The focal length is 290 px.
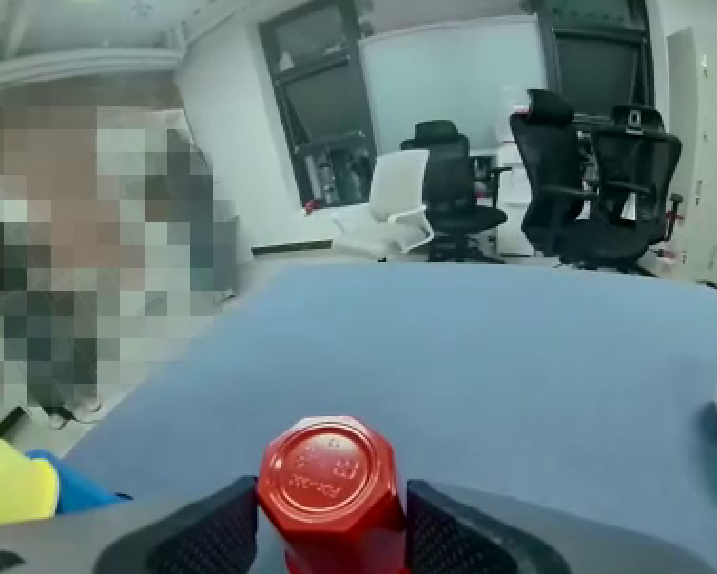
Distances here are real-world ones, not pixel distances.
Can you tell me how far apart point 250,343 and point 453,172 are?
222.2 cm

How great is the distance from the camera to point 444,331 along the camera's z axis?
267 millimetres

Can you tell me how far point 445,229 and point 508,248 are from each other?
0.813 m

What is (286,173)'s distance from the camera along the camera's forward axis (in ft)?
10.493

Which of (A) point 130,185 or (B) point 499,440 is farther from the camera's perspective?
(A) point 130,185

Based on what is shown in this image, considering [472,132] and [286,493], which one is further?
[472,132]

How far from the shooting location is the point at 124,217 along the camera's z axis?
7.579 feet

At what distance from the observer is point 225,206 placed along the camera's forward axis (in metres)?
3.455

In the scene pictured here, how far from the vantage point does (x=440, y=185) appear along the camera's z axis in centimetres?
215.6

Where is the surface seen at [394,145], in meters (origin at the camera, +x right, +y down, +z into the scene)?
(0.378, -1.458, 2.909)

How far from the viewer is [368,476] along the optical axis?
0.077 meters

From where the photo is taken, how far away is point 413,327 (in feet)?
0.919

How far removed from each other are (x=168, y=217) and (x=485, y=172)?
3153mm

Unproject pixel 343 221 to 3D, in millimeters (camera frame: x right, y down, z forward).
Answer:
(-103, -464, 2042)

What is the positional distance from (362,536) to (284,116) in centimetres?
371.4

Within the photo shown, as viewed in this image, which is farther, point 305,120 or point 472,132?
point 305,120

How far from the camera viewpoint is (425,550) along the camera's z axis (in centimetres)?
6.3

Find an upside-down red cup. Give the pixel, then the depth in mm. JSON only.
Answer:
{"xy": [331, 512], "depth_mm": 67}
